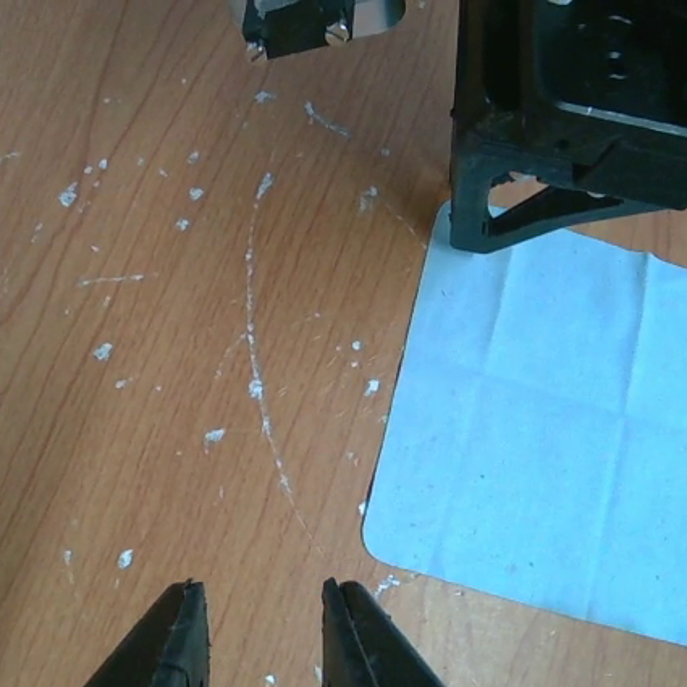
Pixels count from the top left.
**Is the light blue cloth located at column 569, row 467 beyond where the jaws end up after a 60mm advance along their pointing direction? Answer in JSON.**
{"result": true}

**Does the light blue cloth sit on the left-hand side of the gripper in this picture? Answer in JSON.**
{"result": false}

